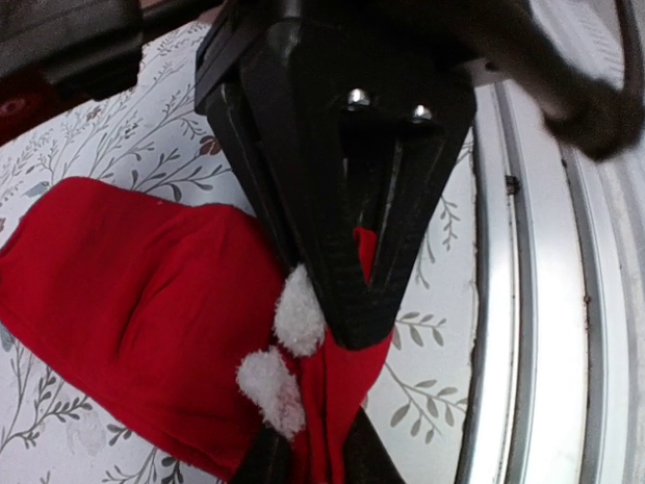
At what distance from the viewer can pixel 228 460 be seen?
3.43 inches

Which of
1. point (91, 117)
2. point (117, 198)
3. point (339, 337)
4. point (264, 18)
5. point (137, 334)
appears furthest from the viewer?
point (91, 117)

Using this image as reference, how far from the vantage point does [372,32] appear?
68 mm

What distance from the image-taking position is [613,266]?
10.5cm

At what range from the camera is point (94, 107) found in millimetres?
207

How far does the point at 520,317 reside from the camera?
0.348 feet

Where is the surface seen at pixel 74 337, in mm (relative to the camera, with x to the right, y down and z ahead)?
(-102, 40, 117)

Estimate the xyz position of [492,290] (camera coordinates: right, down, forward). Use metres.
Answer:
(0.058, 0.017, 0.111)

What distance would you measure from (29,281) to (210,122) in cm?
12.6

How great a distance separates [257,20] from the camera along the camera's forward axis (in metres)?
0.066

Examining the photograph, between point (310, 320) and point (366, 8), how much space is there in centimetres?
7.3

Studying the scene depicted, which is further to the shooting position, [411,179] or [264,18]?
[411,179]

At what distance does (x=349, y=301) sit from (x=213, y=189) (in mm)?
92

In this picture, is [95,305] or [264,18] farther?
[95,305]

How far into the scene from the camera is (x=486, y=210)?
0.413 feet

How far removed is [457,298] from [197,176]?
0.121 m

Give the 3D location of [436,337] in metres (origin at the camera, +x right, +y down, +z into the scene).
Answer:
(0.037, 0.031, 0.107)

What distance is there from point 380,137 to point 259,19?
0.156ft

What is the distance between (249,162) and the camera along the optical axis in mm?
91

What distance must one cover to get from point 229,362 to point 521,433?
3.74 inches

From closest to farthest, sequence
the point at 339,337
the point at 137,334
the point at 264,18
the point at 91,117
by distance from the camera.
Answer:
the point at 264,18, the point at 339,337, the point at 137,334, the point at 91,117

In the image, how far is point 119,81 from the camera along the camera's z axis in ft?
0.216

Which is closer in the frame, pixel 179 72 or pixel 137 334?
pixel 137 334
